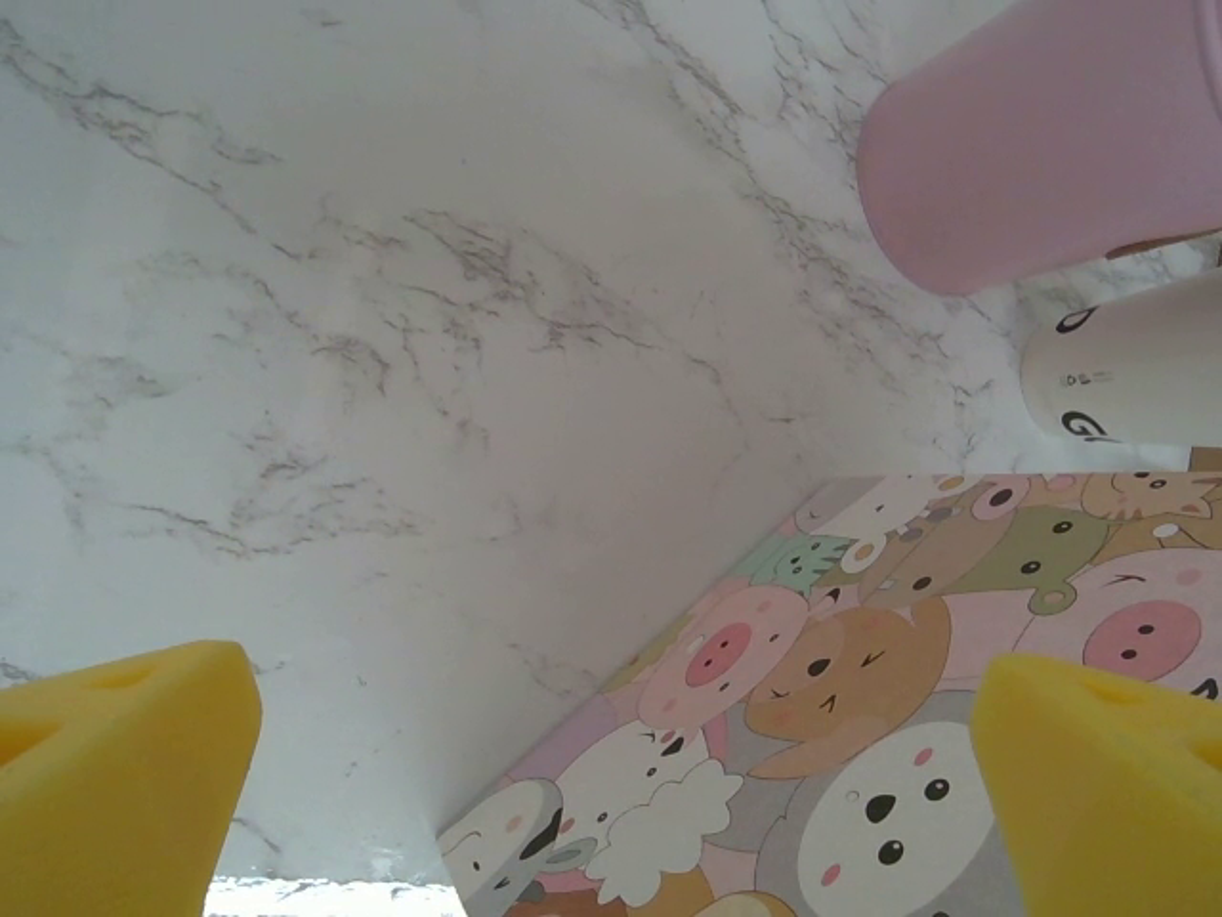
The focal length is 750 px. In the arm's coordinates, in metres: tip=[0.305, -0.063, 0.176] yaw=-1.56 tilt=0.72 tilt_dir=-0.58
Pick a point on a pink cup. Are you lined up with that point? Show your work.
Pink cup: at (1054, 142)
Going straight down, the gripper lands at: (400, 576)
Error right in the image ≈ 0.205 m
Error up in the image ≈ 0.151 m
Image right, in the arm's axes = (cos(yaw), sin(yaw)) = (cos(-1.56), sin(-1.56)) = (0.011, -1.000)
Image up, in the arm's axes = (-sin(yaw), cos(yaw)) = (1.000, 0.011)
Move = error right * image right + error up * image up = 0.205 * (0.011, -1.000) + 0.151 * (1.000, 0.011) = (0.153, -0.203) m
Goal = tip + move = (0.305, -0.063) + (0.153, -0.203) = (0.458, -0.266) m
Distance to move = sqrt(0.153^2 + (-0.203)^2) = 0.254 m
Lined up (within 0.02 m)? 0.254 >= 0.02, so no
